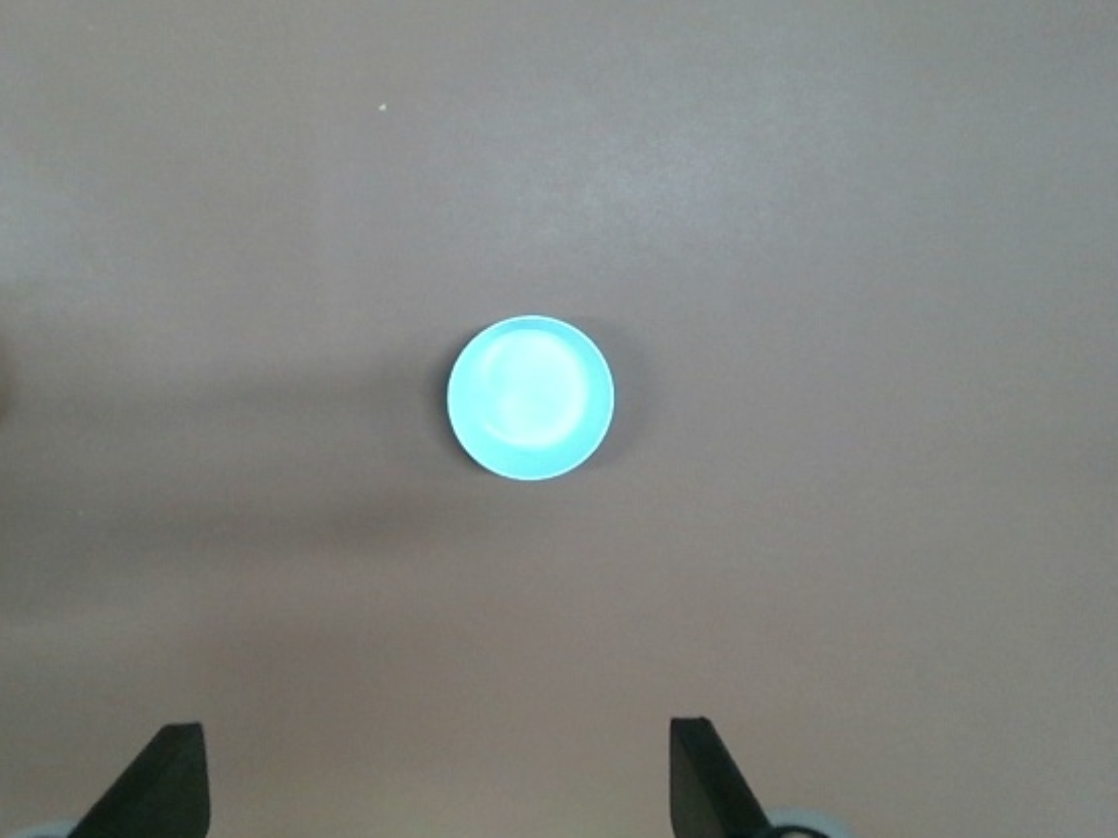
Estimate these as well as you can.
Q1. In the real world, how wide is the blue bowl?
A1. About 12.1 cm.

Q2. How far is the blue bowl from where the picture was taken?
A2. About 59.7 cm.

